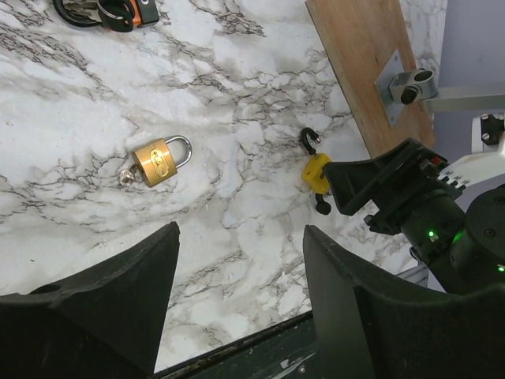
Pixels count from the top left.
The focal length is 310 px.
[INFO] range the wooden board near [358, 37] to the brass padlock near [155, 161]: 377 millimeters
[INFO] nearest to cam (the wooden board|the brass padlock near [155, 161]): The brass padlock
